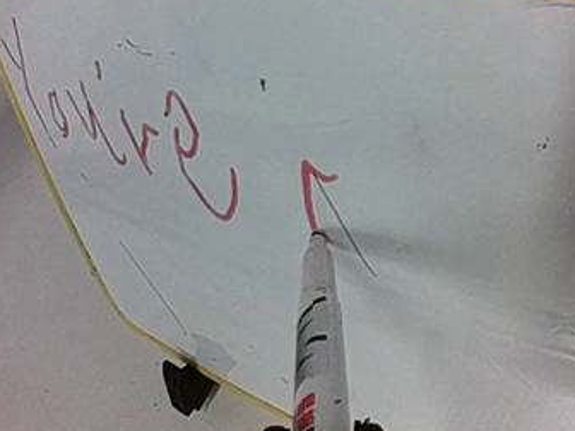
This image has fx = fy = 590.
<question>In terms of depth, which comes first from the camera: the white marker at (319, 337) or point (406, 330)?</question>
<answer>The white marker at (319, 337).</answer>
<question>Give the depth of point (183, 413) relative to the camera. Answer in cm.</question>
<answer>29.9cm.</answer>
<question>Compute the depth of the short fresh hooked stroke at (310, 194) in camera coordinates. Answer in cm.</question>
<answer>15.4cm.</answer>
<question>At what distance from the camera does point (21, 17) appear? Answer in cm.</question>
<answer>20.2cm.</answer>
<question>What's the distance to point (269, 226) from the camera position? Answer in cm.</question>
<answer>17.6cm.</answer>
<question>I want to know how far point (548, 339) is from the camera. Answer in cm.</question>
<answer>13.2cm.</answer>
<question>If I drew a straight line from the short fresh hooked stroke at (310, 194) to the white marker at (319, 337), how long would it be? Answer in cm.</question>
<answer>4.4cm.</answer>
